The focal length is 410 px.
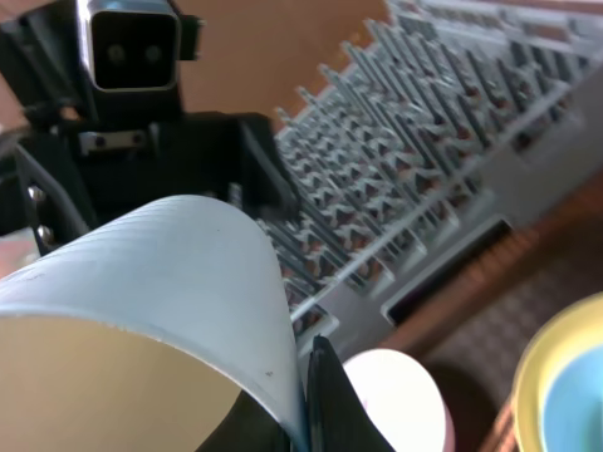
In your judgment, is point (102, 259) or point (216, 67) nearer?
point (102, 259)

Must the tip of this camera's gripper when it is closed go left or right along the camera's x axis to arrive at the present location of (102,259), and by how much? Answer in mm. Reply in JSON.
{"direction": "left", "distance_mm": 36}

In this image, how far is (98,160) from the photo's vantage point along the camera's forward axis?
0.738ft

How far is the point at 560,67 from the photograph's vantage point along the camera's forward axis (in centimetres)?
43.0

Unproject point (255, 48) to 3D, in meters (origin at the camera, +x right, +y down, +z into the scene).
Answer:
(-0.090, -0.349, 0.794)

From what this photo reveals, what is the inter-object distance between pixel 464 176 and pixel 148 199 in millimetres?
261

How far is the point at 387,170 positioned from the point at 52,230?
0.433m

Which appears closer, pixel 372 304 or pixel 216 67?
pixel 372 304

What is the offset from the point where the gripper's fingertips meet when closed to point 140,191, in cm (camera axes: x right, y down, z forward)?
(-9.3, -5.5, 14.2)

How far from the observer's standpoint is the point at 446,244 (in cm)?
38.9

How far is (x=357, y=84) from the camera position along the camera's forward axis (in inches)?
27.72

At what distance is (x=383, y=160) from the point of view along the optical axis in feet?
1.860

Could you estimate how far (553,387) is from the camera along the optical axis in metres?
0.269

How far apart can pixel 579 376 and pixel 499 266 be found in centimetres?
13.4

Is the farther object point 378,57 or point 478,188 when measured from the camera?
point 378,57

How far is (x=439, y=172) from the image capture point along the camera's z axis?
49.0 centimetres

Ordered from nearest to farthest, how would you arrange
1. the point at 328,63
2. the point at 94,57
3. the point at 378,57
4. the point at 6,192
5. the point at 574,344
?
the point at 94,57
the point at 6,192
the point at 574,344
the point at 378,57
the point at 328,63

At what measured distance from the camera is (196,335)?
2.46 inches

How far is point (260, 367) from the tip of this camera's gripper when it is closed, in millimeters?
32

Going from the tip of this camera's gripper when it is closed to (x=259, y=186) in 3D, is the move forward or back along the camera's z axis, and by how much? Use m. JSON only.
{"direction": "forward", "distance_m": 0.146}

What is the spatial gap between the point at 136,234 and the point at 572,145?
40.0cm

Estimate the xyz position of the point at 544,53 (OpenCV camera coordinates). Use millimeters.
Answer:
(260, -185, 436)

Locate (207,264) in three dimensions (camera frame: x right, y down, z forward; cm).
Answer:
(-2.0, 0.8, 8.8)

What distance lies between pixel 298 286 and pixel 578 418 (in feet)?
1.061

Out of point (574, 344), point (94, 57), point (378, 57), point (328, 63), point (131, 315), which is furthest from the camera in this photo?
point (328, 63)

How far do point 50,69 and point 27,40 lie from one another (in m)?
0.019

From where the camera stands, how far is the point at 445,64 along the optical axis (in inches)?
21.84
